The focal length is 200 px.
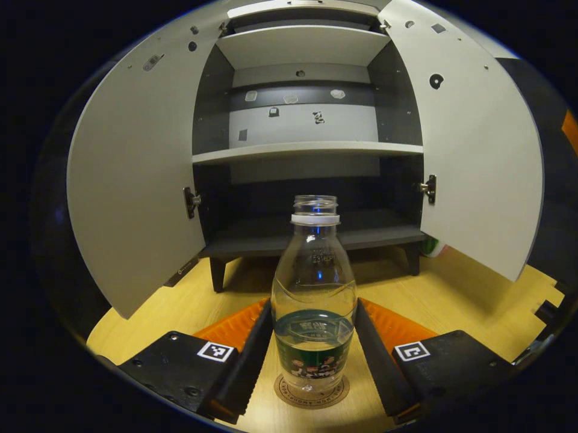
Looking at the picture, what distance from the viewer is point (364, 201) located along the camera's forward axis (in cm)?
57.9

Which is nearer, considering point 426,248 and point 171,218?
point 171,218

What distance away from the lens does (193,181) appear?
0.331 meters

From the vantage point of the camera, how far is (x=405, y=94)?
12.14 inches

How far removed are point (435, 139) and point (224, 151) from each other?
1.270ft

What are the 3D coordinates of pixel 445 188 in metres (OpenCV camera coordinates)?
(0.268, -0.058, 0.249)

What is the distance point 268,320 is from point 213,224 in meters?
0.356

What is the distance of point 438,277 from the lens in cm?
34.8

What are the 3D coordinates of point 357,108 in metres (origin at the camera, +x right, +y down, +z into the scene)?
(0.213, -0.413, 0.517)

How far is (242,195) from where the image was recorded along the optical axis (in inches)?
22.91

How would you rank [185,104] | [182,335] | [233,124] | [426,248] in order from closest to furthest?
1. [182,335]
2. [185,104]
3. [426,248]
4. [233,124]

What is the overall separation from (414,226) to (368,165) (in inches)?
11.02

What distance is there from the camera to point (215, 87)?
394 mm

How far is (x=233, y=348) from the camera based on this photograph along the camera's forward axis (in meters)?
0.069

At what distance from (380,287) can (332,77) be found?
2.463 ft

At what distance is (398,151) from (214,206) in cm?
42.7

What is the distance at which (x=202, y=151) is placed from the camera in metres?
0.391

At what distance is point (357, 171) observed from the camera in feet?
1.826

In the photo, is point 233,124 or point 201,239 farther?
point 233,124

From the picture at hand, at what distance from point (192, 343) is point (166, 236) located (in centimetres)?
22.3

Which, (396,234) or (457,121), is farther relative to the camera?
(396,234)

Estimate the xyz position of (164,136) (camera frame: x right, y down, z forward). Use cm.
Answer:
(-19.7, -13.8, 22.5)

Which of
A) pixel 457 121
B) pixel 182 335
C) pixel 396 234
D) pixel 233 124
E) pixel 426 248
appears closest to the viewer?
pixel 182 335
